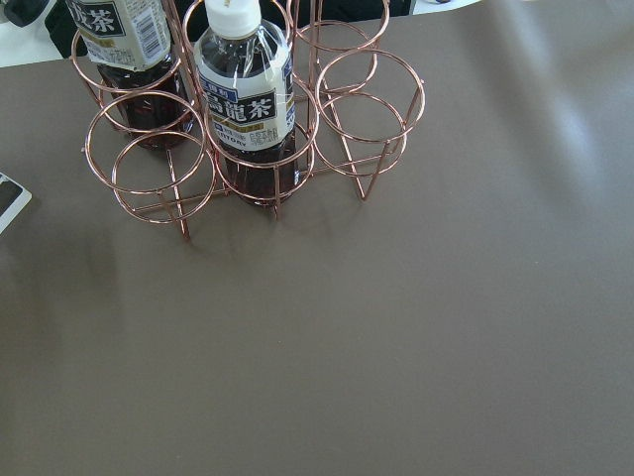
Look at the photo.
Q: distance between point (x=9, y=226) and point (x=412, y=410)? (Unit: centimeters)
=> 40.1
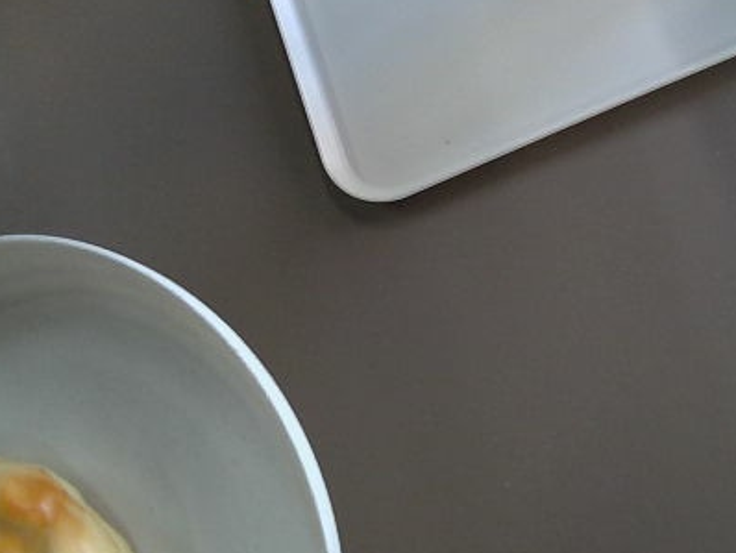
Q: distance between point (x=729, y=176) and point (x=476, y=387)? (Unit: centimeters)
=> 15.1
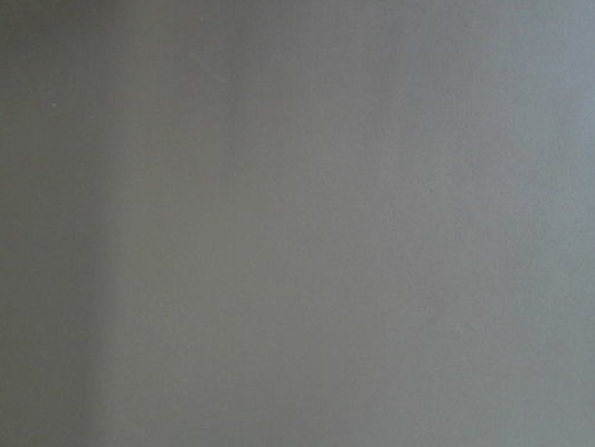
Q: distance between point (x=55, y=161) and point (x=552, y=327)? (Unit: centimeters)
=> 32.0
